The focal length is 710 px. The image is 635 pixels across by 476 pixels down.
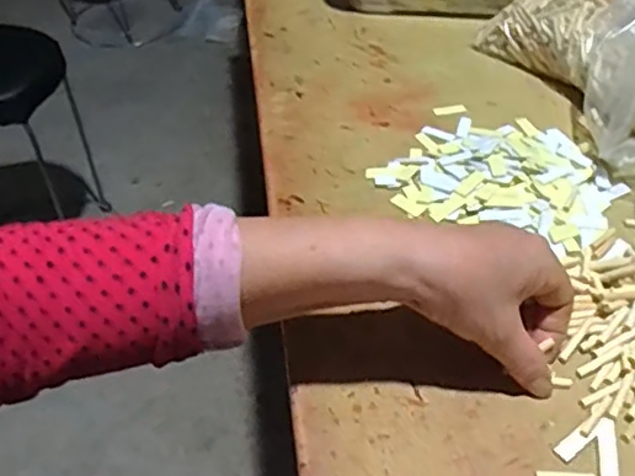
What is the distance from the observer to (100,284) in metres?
0.334

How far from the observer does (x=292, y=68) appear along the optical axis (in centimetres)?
65.7

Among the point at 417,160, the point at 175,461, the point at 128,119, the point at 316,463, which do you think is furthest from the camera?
the point at 128,119

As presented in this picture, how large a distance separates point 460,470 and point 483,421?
0.032m

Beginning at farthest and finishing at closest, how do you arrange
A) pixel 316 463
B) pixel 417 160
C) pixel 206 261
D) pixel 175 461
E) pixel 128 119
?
pixel 128 119 > pixel 175 461 > pixel 417 160 > pixel 316 463 > pixel 206 261

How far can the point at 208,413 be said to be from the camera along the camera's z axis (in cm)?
114.6

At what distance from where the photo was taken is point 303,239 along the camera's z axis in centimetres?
34.4

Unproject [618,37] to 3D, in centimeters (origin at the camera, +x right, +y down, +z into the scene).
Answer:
(23.1, -15.4, 53.2)

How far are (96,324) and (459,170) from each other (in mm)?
303

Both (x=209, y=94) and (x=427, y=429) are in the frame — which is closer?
(x=427, y=429)

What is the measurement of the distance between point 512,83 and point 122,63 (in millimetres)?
1463

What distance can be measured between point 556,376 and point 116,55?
174.2 centimetres

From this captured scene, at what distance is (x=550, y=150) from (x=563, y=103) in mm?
79

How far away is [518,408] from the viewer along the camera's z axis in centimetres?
39.7

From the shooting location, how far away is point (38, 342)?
1.090 feet

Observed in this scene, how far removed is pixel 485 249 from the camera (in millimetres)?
359

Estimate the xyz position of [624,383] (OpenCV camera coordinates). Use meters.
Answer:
(0.173, 0.081, 0.398)

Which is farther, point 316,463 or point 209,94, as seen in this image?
point 209,94

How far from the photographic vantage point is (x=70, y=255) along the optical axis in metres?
0.334

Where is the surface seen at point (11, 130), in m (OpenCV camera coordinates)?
(-0.728, -0.256, 1.691)

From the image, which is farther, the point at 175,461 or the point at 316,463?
the point at 175,461

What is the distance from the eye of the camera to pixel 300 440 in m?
0.386

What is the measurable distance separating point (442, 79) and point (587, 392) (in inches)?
13.11
